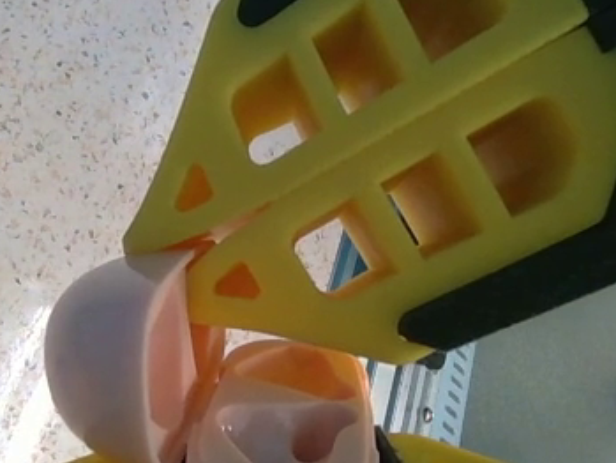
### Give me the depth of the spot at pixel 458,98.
0.076 m

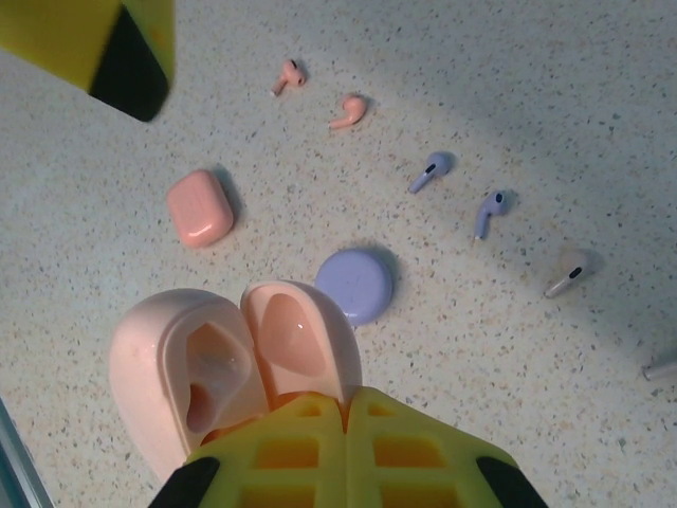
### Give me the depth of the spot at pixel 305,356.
0.083 m

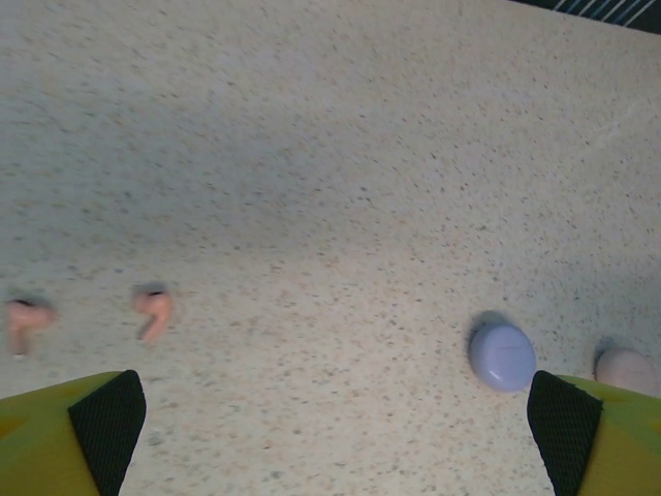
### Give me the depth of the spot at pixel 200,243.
0.270 m

